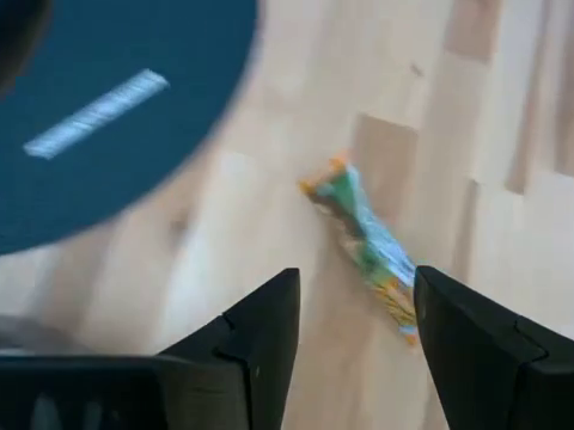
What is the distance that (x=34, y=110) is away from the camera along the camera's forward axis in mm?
284

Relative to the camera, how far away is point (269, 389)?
7.2 cm

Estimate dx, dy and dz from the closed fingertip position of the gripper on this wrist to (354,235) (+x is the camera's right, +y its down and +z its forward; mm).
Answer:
(23, -7, 137)

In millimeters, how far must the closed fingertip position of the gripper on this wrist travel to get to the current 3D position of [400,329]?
162

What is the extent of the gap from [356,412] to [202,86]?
24.7 centimetres

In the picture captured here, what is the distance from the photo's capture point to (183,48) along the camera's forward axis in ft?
0.973

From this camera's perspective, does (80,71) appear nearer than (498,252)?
No

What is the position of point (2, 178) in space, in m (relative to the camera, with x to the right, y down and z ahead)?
(-0.186, -0.024, 0.273)

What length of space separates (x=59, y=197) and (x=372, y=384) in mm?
239

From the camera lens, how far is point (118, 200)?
10.61 inches

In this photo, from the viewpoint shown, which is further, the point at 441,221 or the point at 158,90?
the point at 158,90

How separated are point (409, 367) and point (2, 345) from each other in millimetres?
250

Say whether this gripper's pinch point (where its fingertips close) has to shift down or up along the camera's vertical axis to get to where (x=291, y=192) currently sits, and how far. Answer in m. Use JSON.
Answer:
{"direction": "up", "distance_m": 0.036}

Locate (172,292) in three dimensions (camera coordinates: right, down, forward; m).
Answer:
(-0.073, 0.050, 0.256)

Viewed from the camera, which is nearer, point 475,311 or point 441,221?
point 475,311

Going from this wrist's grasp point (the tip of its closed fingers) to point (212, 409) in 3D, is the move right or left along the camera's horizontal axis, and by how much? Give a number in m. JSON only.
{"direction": "left", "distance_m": 0.029}

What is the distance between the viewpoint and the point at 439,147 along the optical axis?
0.919 ft

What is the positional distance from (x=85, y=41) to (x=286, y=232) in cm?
20.4

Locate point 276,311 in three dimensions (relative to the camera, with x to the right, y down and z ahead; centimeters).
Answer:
(-0.2, 1.9, 7.7)

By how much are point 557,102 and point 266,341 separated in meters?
0.331

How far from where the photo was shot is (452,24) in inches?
12.02

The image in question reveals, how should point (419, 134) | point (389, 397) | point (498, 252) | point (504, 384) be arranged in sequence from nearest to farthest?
point (504, 384)
point (389, 397)
point (498, 252)
point (419, 134)

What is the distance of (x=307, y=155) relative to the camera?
0.278 meters

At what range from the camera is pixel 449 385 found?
0.262ft

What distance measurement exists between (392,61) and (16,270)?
0.299 m

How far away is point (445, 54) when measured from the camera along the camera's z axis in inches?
11.76

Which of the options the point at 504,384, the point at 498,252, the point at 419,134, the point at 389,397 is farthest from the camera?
the point at 419,134
